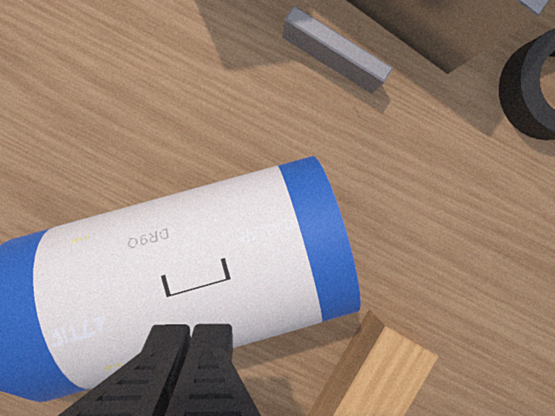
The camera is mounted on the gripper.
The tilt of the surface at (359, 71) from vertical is 1 deg.
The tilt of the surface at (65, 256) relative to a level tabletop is 41 deg.
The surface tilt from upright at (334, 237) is 87 deg.
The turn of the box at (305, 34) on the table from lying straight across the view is 31 deg.
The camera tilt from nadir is 3 deg.
